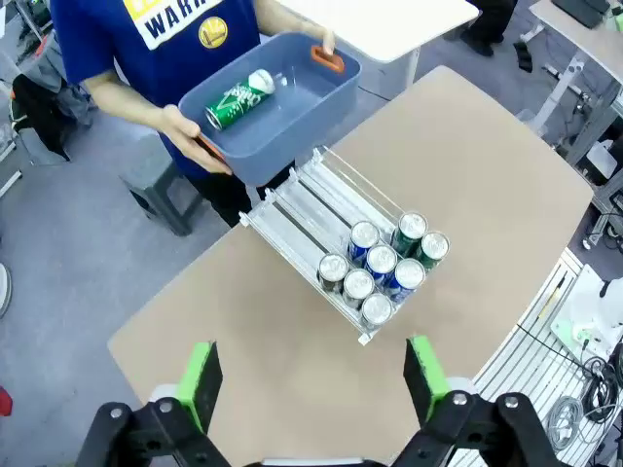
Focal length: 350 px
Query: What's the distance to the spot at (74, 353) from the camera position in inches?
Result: Roughly 59.7 inches.
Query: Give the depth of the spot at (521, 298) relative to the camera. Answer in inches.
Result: Roughly 26.8 inches.
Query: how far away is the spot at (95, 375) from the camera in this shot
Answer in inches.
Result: Roughly 58.1 inches.
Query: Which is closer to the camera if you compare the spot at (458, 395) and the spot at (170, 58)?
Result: The spot at (458, 395).
